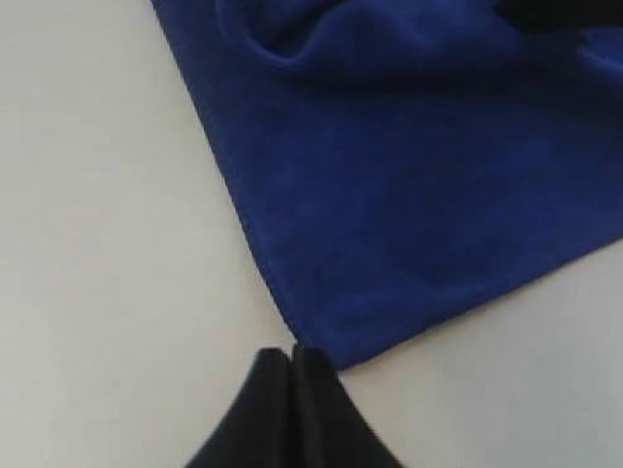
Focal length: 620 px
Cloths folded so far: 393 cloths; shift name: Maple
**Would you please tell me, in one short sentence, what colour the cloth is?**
The cloth is dark blue.

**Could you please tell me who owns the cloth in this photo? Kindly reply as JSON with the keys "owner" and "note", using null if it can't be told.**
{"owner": null, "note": "The photo does not show who owns the cloth."}

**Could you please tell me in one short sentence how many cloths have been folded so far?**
So far, 393 cloths have been folded.

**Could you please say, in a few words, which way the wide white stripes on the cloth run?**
No stripes; the cloth is plain.

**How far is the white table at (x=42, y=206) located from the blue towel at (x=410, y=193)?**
17.8 cm

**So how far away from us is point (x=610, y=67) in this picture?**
32.4 cm

